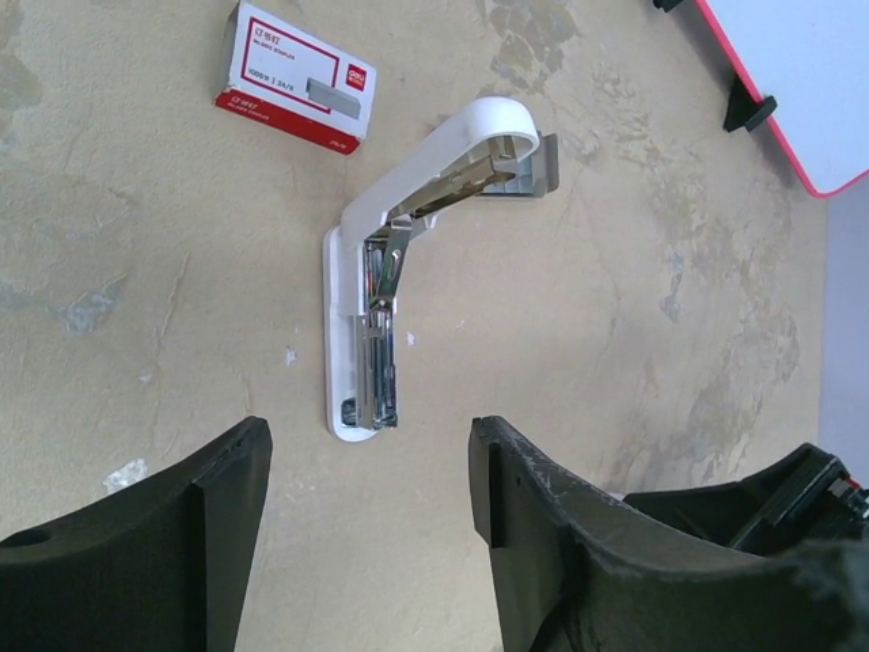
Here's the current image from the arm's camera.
<question>Left/right offset of the stapler at pixel (473, 155) with respect to the end effector?</question>
<answer>For the stapler at pixel (473, 155): 1.2 inches right.</answer>
<question>How far in the gripper's pointing direction does the stapler at pixel (473, 155) lie beyond the fingertips?</question>
<answer>Looks like 3.9 inches.</answer>
